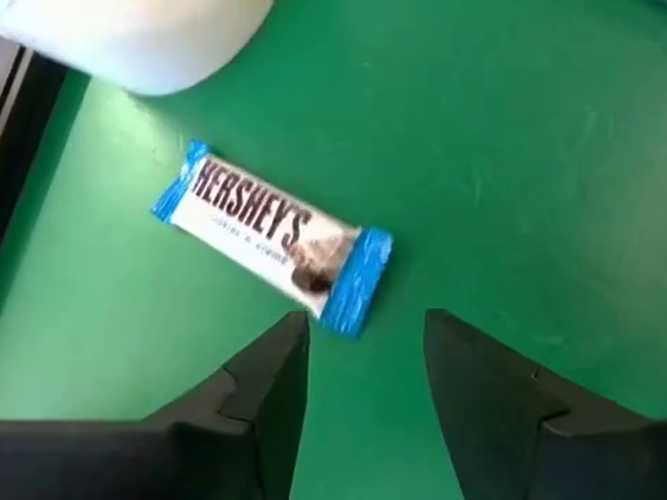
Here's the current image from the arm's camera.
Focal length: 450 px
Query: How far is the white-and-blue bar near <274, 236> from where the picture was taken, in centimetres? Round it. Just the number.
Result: 15
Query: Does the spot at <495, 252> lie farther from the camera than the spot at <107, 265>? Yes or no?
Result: No.
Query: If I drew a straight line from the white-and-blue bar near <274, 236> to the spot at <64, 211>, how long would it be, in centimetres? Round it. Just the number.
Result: 12
